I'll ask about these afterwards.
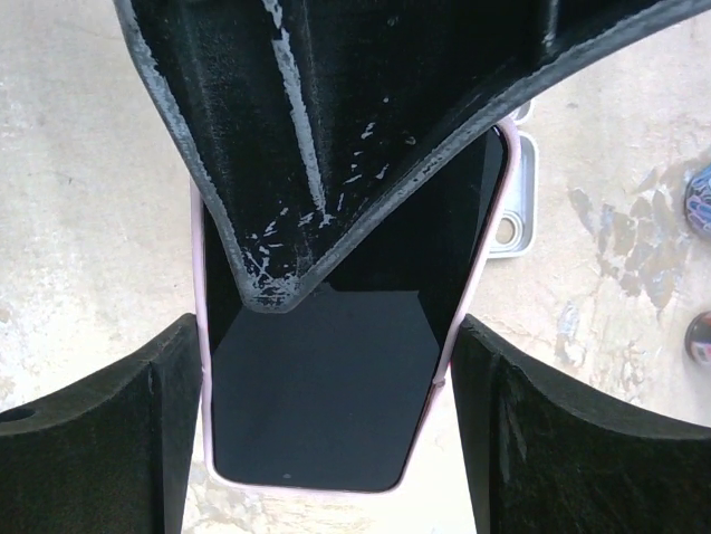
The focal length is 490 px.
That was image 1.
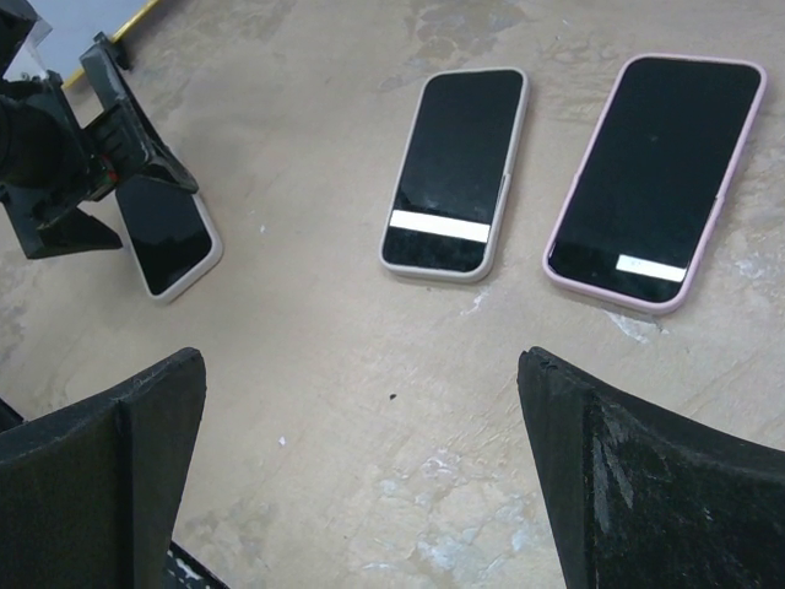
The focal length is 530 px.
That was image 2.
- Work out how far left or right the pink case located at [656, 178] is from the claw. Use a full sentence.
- The left/right gap between the gripper fingers and the pink case located at [656, 178] measures 0.160 m right.
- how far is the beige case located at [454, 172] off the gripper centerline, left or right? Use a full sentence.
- To line the gripper up with the beige case located at [454, 172], it needs to move 0.058 m right.
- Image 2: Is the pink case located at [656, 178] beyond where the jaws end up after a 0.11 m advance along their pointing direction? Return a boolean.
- True
